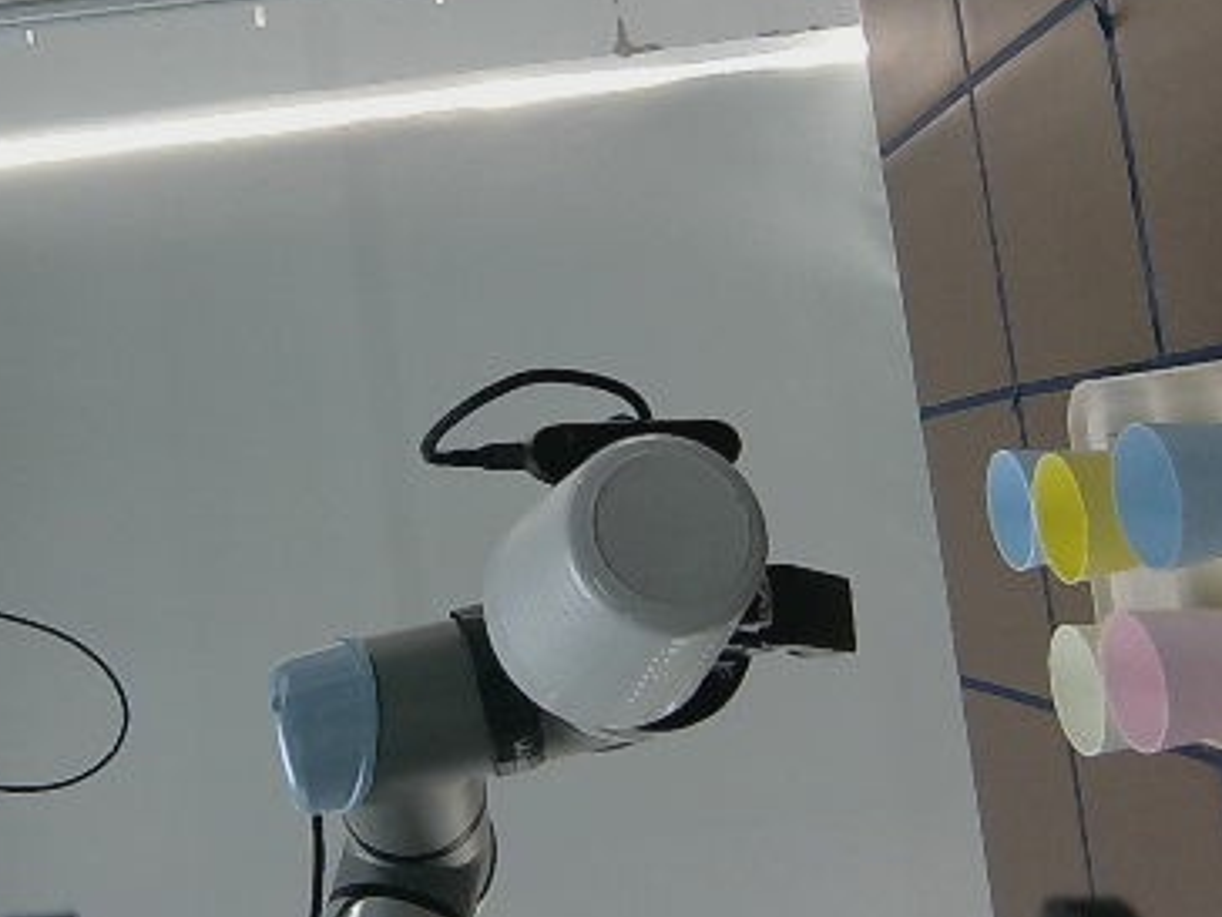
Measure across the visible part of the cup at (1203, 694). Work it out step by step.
True span: about 6.7 cm
Endpoints: (1203, 613), (1203, 740)
Span in the image = 740 - 613 = 127 px
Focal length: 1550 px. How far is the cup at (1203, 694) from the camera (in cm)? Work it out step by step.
Distance from the camera = focal length * true span / span in the image = 1550 * 6.7 / 127 = 81.8 cm
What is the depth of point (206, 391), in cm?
247.8
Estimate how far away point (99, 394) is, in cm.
248.3
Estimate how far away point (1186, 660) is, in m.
0.816
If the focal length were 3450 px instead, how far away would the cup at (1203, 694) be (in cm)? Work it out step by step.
Distance from the camera = focal length * true span / span in the image = 3450 * 6.7 / 127 = 182.0 cm
